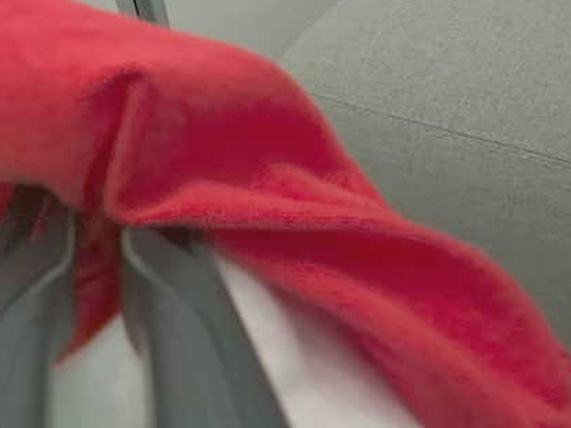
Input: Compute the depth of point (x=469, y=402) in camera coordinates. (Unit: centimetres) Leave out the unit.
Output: 9.8
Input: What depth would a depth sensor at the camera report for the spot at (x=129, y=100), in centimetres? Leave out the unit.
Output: 8.1
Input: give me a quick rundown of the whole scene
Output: A rumpled red cloth is draped across the view, with the dark gripper fingers reaching up to it from below. Behind it on the right is a grey textured surface with a seam, and there's something pale under the cloth.
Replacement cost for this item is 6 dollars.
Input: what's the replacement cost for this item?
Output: 6 dollars
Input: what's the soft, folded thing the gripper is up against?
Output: It's a piece of red fabric.
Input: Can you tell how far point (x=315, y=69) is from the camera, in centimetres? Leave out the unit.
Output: 57.2
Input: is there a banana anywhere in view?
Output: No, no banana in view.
